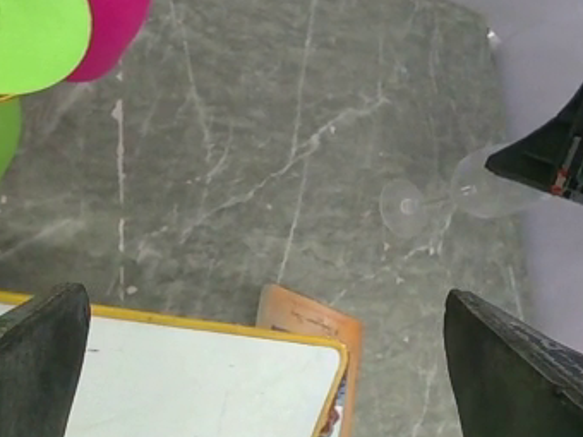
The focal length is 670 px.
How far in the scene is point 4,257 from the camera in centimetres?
51.5

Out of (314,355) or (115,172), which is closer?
(314,355)

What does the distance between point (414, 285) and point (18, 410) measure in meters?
0.706

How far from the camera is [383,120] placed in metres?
0.831

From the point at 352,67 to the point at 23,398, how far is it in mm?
749

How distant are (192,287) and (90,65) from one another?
24.9 cm

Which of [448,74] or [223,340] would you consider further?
[448,74]

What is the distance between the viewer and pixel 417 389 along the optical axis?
2.460 ft

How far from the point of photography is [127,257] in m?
0.578

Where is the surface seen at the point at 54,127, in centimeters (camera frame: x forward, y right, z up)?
(56.6, -20.3, 7.8)

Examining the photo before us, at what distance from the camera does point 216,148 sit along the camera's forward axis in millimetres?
665

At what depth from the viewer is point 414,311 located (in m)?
0.778

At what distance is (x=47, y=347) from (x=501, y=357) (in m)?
0.082

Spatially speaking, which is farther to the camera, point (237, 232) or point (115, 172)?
point (237, 232)

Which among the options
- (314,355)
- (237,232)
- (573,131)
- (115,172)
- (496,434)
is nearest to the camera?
(496,434)

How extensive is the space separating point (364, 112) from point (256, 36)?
0.164 metres

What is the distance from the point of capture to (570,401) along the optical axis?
0.301 feet

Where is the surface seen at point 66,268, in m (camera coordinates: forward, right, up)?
(0.542, -0.184, -0.041)

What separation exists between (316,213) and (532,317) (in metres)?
0.384

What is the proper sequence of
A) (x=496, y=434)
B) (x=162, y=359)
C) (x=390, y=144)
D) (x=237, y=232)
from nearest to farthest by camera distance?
(x=496, y=434) < (x=162, y=359) < (x=237, y=232) < (x=390, y=144)

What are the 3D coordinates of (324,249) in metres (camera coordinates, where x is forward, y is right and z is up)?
(0.718, 0.035, -0.033)

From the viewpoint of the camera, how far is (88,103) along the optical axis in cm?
59.1

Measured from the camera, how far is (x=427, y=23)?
0.939 meters
